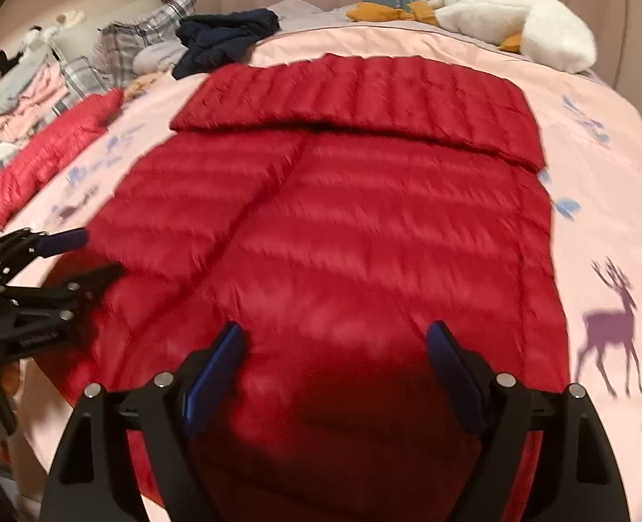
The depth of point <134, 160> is 12.6 inches.
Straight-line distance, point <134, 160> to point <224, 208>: 11.6 inches.
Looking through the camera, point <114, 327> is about 4.6 inches away.
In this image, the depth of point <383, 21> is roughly 23.2 inches.
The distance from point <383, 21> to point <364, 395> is 37.2 inches.
